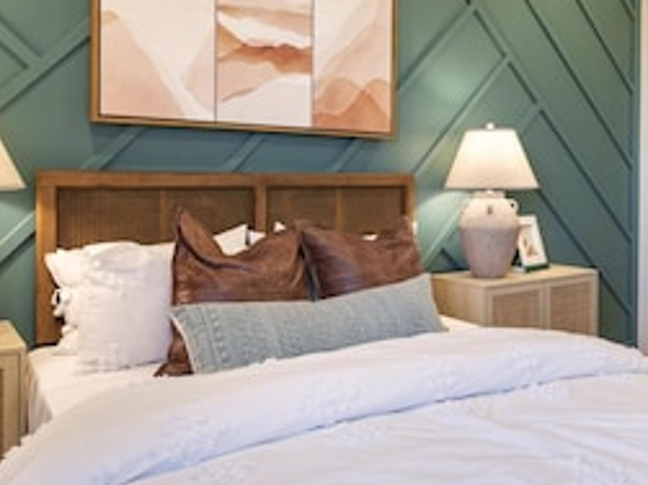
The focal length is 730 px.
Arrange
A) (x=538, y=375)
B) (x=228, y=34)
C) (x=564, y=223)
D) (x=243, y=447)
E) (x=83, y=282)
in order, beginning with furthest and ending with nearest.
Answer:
(x=564, y=223) → (x=228, y=34) → (x=83, y=282) → (x=538, y=375) → (x=243, y=447)

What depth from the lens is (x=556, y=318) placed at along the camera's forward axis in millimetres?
3316

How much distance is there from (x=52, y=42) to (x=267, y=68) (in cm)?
74

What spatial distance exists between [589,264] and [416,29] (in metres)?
1.67

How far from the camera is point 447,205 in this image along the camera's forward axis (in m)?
3.45

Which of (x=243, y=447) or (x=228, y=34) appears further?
(x=228, y=34)

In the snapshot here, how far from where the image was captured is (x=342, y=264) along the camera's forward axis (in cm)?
246

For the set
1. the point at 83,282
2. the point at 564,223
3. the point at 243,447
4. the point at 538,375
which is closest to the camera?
the point at 243,447

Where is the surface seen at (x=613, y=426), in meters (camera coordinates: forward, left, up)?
(1.49, -0.61, -0.39)

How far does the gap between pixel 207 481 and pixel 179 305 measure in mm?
898

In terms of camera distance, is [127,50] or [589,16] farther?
[589,16]

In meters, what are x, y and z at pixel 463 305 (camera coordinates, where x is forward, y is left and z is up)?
(3.13, -0.62, -0.27)

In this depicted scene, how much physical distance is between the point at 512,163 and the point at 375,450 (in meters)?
2.02

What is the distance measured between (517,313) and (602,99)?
5.17 ft

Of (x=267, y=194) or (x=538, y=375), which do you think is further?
(x=267, y=194)

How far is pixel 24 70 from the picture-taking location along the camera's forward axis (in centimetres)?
247

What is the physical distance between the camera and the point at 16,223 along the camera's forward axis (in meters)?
2.49

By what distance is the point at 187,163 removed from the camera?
109 inches

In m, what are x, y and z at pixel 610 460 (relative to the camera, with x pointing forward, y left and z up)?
(1.34, -0.55, -0.41)

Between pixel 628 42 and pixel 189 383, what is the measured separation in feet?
11.6

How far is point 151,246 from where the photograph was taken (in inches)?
100.0

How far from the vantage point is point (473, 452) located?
1404 mm

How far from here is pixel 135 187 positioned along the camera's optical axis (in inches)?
104
